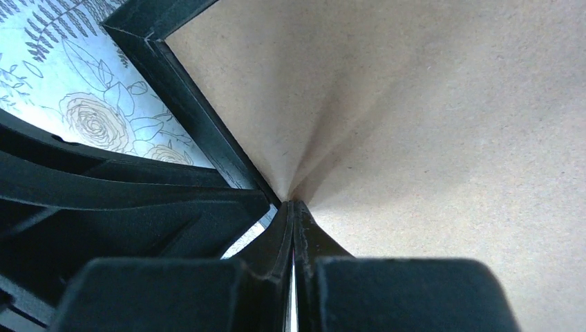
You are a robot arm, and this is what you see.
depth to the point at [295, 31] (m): 0.101
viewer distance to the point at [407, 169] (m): 0.125
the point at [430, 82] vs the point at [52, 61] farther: point at [52, 61]
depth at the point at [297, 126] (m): 0.123
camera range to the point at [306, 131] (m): 0.123
